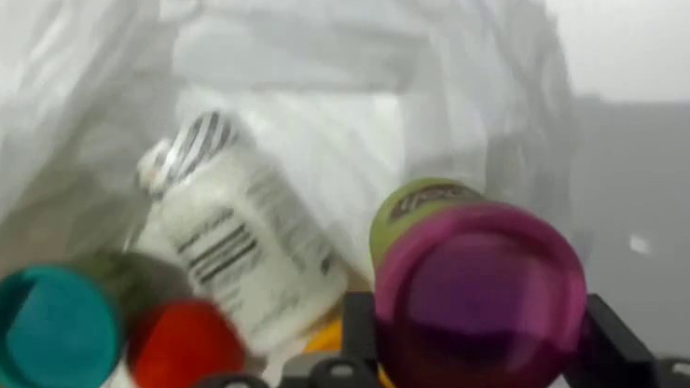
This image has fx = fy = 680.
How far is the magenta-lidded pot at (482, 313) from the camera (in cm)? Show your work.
Actual size ≈ 4.8 cm
Edge pixels: (373, 303), (586, 290)
Size in the image = √((586 − 373)² + (303 − 290)²) = 213 px
Distance = focal length × actual size ÷ size in the image = 680 × 4.8 ÷ 213 = 15.3 cm
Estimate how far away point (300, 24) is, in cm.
24.3
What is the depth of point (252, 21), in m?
0.25
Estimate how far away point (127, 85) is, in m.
0.24
